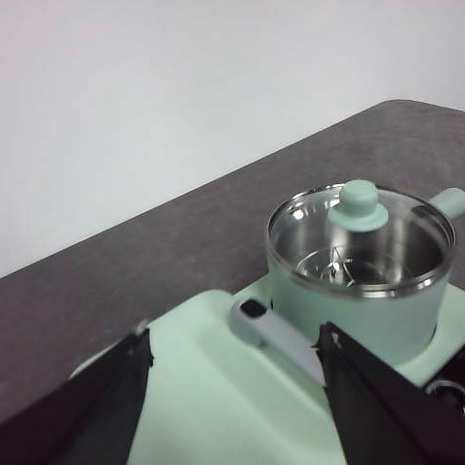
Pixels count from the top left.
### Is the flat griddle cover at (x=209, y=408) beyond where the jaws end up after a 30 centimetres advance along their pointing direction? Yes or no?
no

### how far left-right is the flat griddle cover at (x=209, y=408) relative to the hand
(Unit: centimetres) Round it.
2 centimetres left

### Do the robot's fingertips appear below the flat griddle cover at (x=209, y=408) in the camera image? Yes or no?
no

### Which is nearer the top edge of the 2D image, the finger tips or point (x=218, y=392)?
the finger tips

